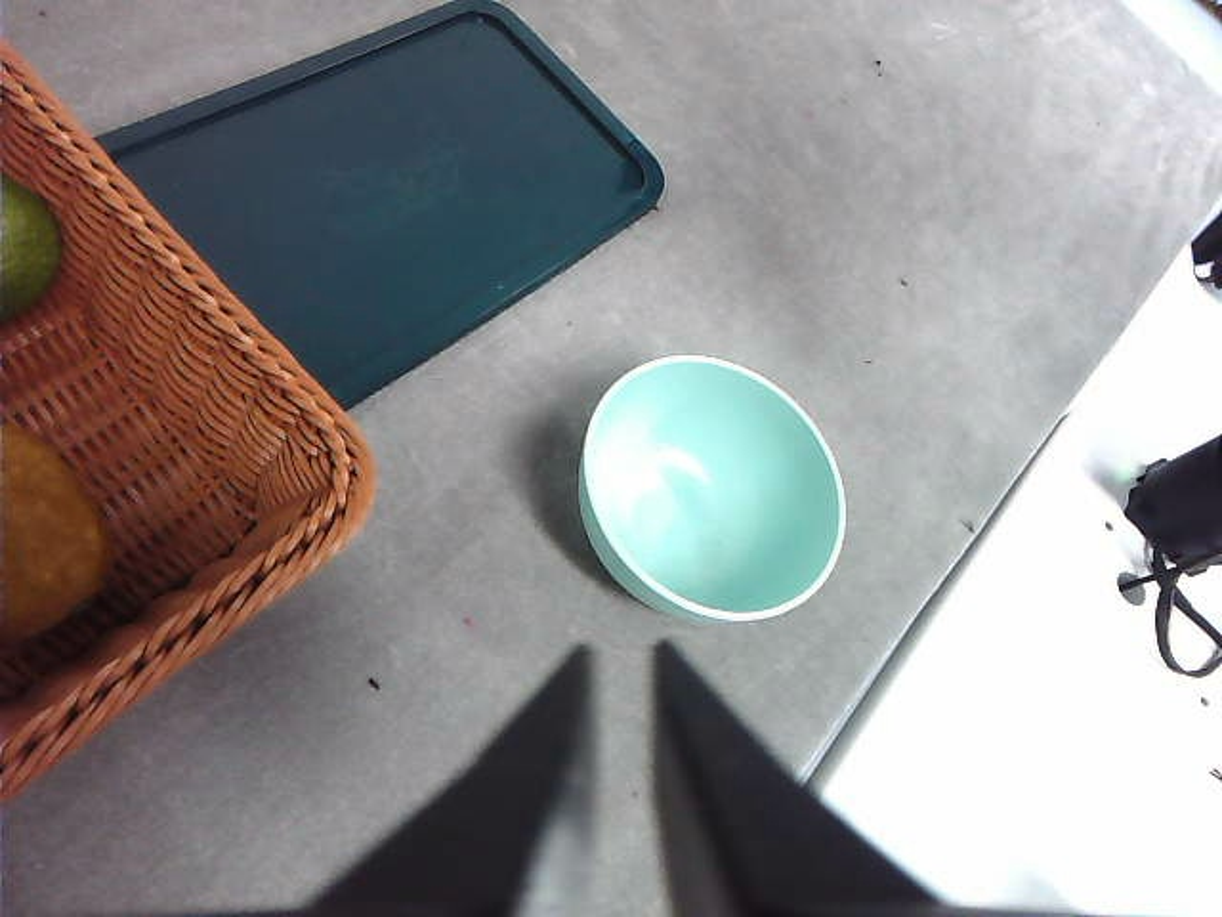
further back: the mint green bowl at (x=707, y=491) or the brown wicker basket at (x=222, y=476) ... mint green bowl
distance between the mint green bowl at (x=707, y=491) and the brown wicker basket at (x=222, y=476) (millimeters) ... 217
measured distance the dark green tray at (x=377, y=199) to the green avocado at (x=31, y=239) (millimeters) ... 155
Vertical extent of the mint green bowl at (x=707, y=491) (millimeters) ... 45
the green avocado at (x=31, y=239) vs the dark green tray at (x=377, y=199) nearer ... green avocado
